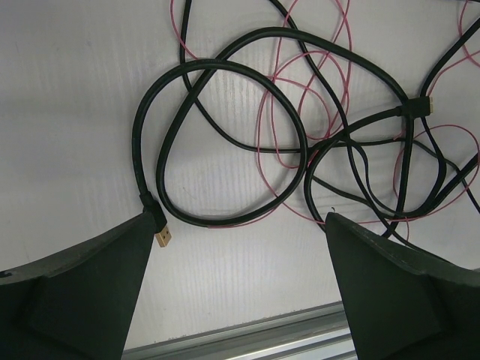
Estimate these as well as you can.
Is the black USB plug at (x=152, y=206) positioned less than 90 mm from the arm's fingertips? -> Yes
